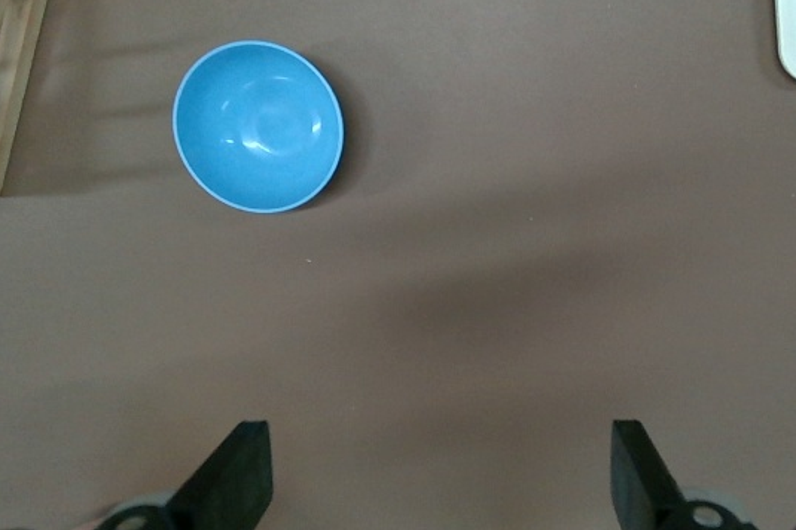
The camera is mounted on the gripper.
Q1. What's the blue bowl near (258, 118)'s width?
(a) 13.2 cm (b) 22.1 cm
A1. (a)

Q2. How far is the blue bowl near (258, 118) from me, looking through this camera?
(a) 48.9 cm (b) 33.2 cm (c) 72.0 cm (d) 106.2 cm
A2. (a)

